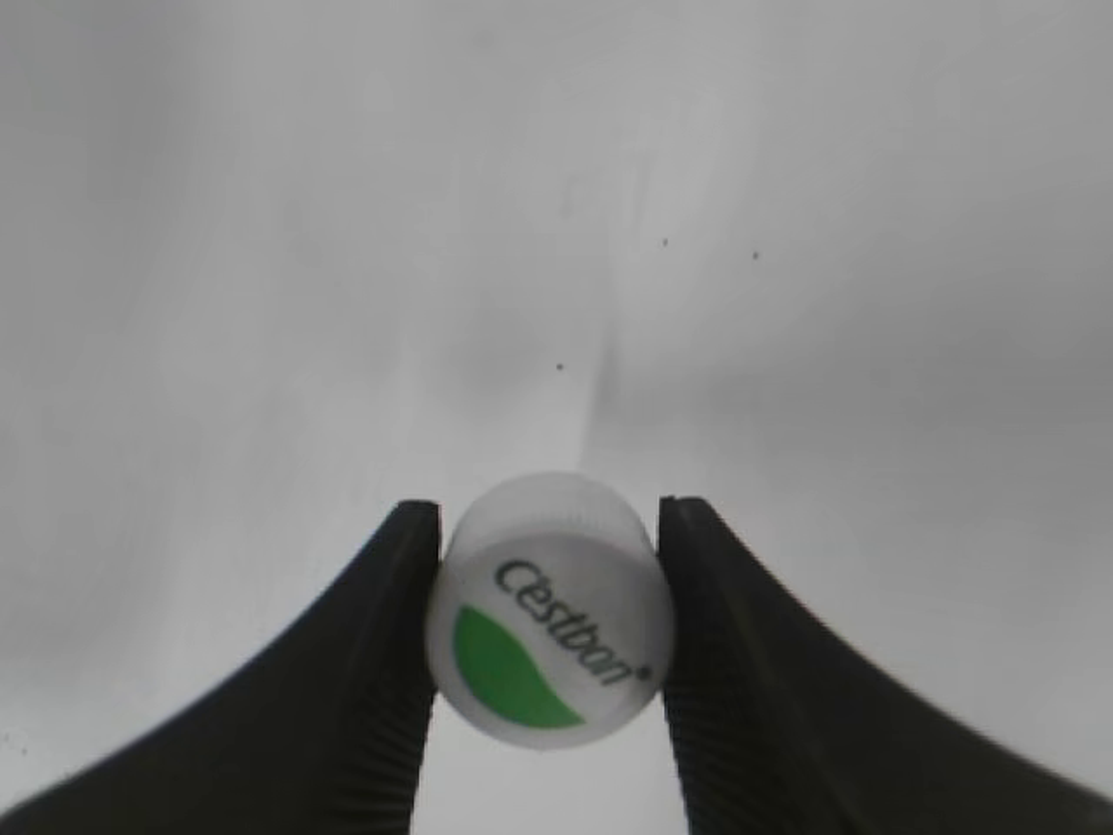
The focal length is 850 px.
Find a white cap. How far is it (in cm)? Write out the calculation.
Position in the image: (550, 634)
Endpoints: (550, 474), (550, 748)
Apparent size = 748 − 474 = 274 px
True size ≈ 3.4 cm
Distance = focal length × true size ÷ apparent size = 850 × 3.4 ÷ 274 = 10.5 cm
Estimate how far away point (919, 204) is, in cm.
12.5
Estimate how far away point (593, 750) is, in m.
0.150
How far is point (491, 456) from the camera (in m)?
0.139
